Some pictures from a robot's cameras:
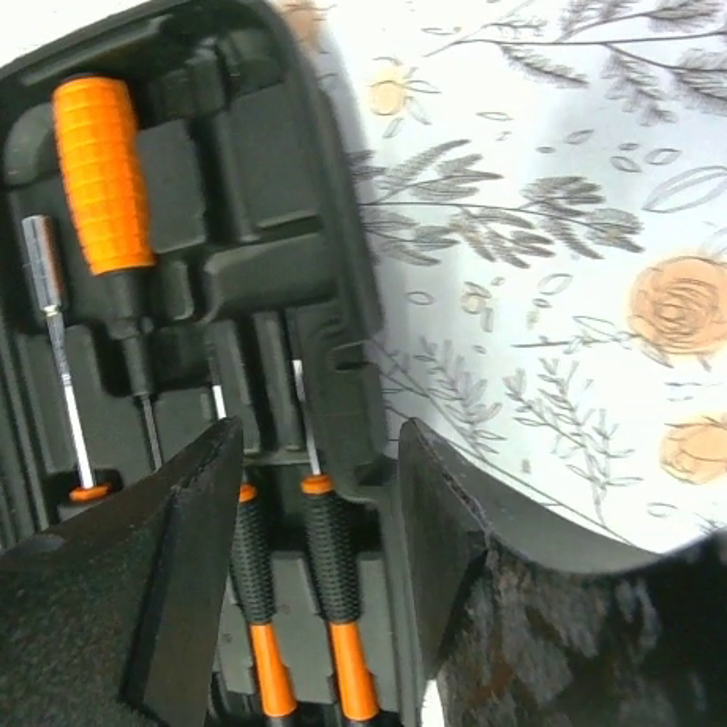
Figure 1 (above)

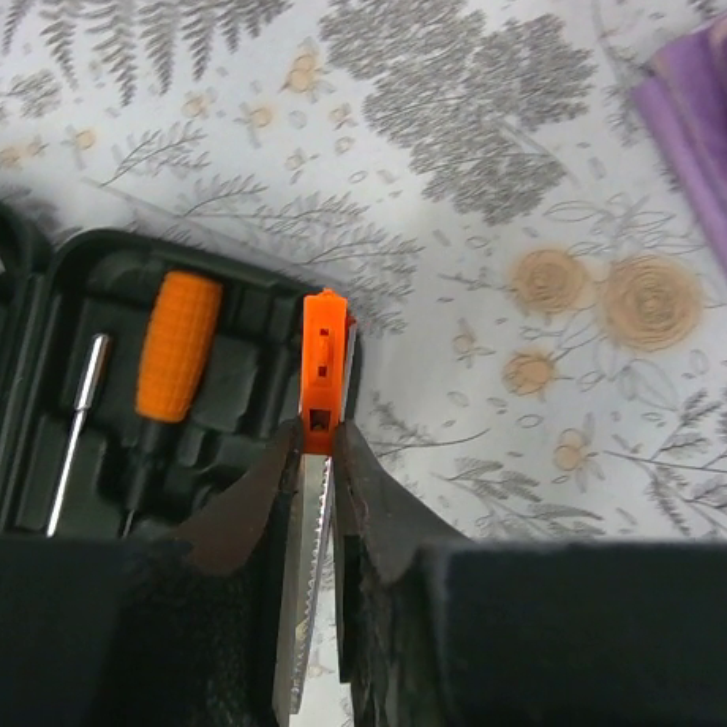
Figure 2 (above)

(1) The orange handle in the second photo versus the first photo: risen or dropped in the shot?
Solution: dropped
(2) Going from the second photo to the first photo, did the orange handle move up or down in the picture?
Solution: up
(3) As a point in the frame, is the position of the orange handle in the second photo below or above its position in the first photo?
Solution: below
